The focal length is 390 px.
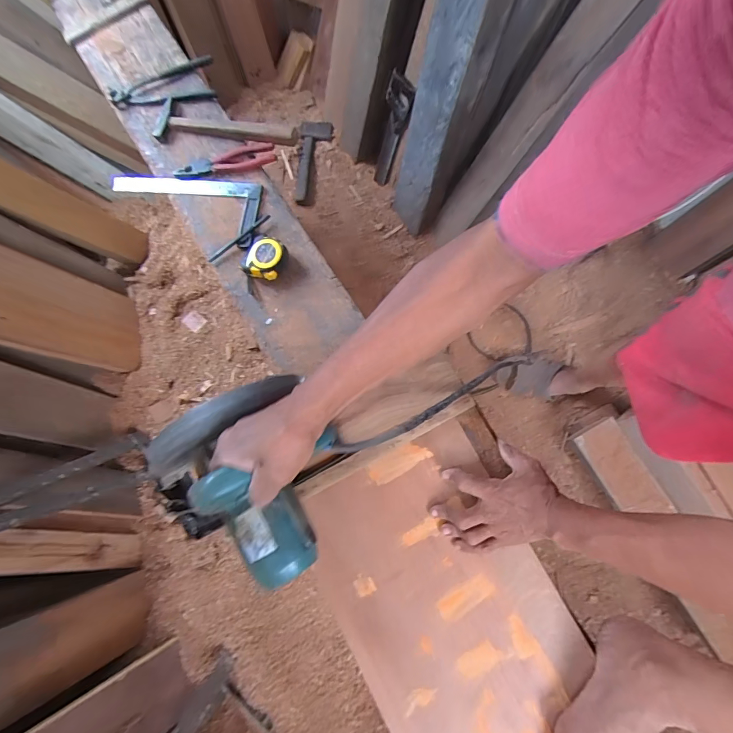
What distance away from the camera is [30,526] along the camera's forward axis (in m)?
0.672

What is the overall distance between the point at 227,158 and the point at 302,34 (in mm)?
947

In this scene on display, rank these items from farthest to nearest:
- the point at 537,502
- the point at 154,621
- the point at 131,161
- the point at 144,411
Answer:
the point at 131,161, the point at 144,411, the point at 154,621, the point at 537,502

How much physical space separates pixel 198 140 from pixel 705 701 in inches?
41.69

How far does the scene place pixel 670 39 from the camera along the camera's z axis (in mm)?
191

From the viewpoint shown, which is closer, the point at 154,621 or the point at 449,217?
the point at 154,621

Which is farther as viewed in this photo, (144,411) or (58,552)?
(144,411)

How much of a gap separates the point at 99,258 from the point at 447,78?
1042 mm

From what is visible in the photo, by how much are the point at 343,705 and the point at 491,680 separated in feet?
1.195

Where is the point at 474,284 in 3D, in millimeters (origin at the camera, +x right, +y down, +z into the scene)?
(95, -72, 345)

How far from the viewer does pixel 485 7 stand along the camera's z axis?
79.4cm

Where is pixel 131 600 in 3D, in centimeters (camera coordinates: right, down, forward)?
(-45.4, 45.3, 75.9)

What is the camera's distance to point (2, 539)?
2.075 ft

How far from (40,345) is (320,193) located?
97.0cm

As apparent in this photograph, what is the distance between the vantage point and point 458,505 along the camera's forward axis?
0.544 m

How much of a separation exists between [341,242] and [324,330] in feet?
2.572

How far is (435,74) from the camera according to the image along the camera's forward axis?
0.946 metres

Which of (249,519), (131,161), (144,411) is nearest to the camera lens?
(249,519)

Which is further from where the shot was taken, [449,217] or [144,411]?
[449,217]

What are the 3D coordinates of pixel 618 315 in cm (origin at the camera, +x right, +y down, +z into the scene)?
(81.0, -16.4, 126.5)

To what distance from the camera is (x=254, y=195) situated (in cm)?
71.1

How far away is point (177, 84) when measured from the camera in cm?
75.1

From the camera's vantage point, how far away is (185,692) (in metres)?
0.702
